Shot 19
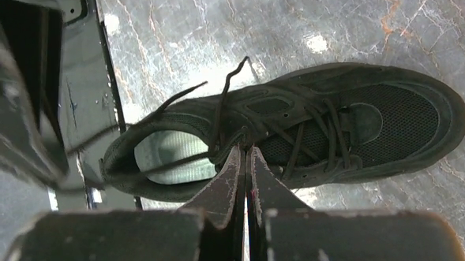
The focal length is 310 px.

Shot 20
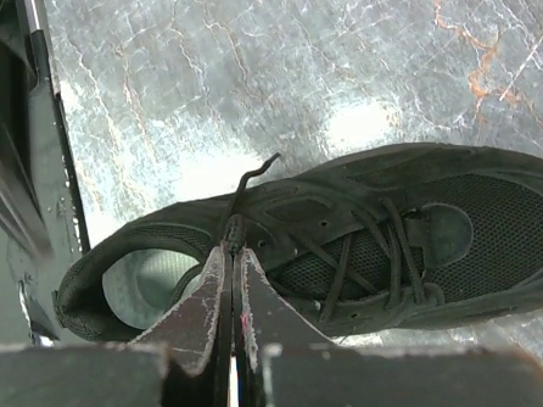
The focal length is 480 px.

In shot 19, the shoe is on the right.
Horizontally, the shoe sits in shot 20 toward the right.
